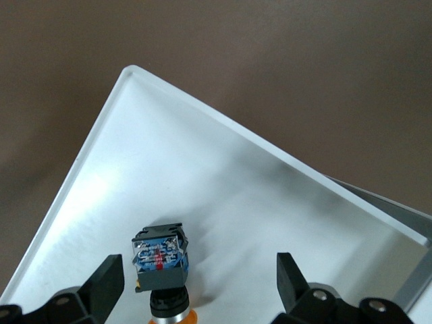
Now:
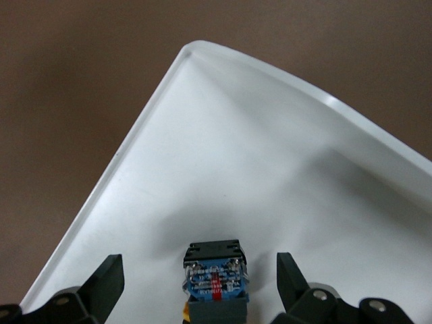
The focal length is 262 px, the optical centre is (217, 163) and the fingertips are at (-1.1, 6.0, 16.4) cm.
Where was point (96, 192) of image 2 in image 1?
[63, 189]
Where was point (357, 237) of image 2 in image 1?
[276, 216]
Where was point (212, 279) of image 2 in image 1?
[155, 254]
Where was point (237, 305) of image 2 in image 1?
[175, 273]
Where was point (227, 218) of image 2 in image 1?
[170, 205]
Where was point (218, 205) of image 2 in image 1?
[163, 195]
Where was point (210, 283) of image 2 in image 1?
[153, 257]
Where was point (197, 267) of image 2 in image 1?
[143, 246]
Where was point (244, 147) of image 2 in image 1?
[181, 148]
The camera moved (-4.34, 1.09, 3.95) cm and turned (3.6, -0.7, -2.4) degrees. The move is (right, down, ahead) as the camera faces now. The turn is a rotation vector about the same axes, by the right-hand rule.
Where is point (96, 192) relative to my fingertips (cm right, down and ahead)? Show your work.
Same point in image 1: (63, 189)
Lens distortion: small
Corrected for the turn = (63, 189) rotated by (-3.6, 0.7, 2.4) degrees = (65, 199)
Disparity in x = 65 − 96 = -31 px
Pixels from centre = 65 − 217 = -152 px
Depth = (focal length × move right − pixels from centre × move ahead) ÷ disparity = (262 × (-4.34) − (-152) × 3.95) ÷ (-31) = (-1137.08 − (-600.4)) ÷ (-31) = -536.68 ÷ (-31) = 17.3 cm
Right of the camera = (x − centre x) × depth ÷ focal length = (96 − 217) × 17.3 ÷ 262 = -8.0 cm
Down from the camera = (y − centre y) × depth ÷ focal length = (192 − 163) × 17.3 ÷ 262 = 1.9 cm
Offset = (right, down, depth) − fingertips = (-8.0, 1.9, 17.3) − (-1.1, 6.0, 16.4) = (-6.9, -4.1, 0.9) cm
Would the fingertips close on that exact spot? no
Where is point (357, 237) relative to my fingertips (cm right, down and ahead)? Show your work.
Same point in image 1: (276, 216)
Lens distortion: small
Corrected for the turn = (276, 216) rotated by (-3.6, 0.7, 2.4) degrees = (278, 236)
Disparity in x = 278 − 357 = -79 px
Pixels from centre = 278 − 217 = 61 px
Depth = (focal length × move right − pixels from centre × move ahead) ÷ disparity = (262 × (-4.34) − 61 × 3.95) ÷ (-79) = (-1137.08 − 240.95) ÷ (-79) = -1378.03 ÷ (-79) = 17.4 cm
Right of the camera = (x − centre x) × depth ÷ focal length = (357 − 217) × 17.4 ÷ 262 = 9.3 cm
Down from the camera = (y − centre y) × depth ÷ focal length = (237 − 163) × 17.4 ÷ 262 = 4.9 cm
Offset = (right, down, depth) − fingertips = (9.3, 4.9, 17.4) − (-1.1, 6.0, 16.4) = (10.4, -1.1, 1.0) cm
Would the fingertips close on that exact spot? no
